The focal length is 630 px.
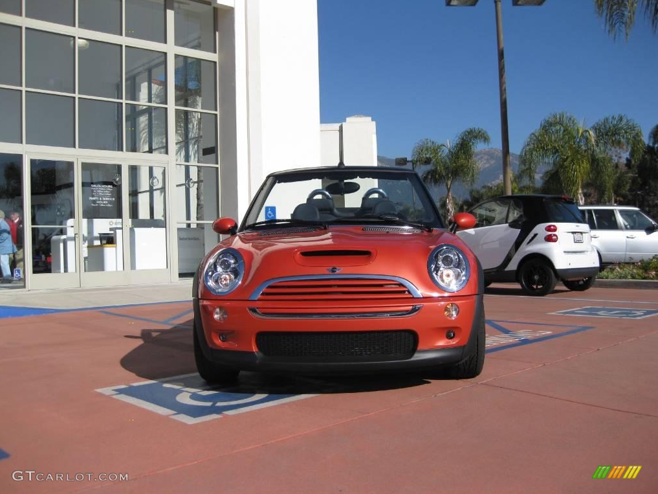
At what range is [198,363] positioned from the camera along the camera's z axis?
4.14 metres

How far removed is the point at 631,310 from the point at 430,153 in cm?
2594

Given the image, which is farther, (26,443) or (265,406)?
(265,406)

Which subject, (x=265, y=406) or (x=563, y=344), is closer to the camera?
(x=265, y=406)

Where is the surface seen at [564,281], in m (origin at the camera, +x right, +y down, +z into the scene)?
(4.19, 0.61, 11.13)

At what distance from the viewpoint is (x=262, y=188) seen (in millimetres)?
5281

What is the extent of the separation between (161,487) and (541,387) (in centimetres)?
246

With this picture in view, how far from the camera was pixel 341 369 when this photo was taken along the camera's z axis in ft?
11.6

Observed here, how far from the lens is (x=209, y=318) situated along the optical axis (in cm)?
374

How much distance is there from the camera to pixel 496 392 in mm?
3833

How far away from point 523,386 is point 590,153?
81.5ft

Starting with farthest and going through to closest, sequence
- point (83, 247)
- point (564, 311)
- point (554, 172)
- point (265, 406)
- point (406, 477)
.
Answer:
1. point (554, 172)
2. point (83, 247)
3. point (564, 311)
4. point (265, 406)
5. point (406, 477)

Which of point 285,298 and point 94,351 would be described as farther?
point 94,351

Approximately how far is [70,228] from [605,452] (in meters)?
11.3

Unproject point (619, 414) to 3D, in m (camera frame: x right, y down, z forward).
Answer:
(1.56, 0.90, 3.36)

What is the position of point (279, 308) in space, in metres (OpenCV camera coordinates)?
(-0.28, 0.35, 3.55)

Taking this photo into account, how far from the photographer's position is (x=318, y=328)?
11.5 feet

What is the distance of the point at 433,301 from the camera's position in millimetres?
3567

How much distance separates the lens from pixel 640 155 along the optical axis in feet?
89.3

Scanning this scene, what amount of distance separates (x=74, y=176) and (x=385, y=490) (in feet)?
37.1

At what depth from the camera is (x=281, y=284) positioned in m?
3.59

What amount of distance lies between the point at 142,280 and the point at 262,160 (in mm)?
3896

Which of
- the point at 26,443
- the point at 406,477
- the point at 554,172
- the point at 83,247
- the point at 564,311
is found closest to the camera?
the point at 406,477
